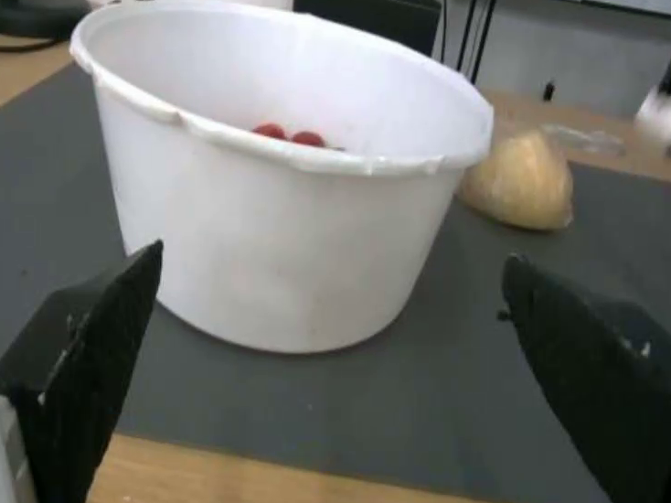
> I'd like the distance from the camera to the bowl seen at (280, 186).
approx. 172 millimetres
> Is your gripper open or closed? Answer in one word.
Open
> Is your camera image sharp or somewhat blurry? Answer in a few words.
Somewhat blurry.
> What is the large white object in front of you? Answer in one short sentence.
It is a white plastic tub or bucket.
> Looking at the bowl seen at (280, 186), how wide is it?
approx. 167 millimetres
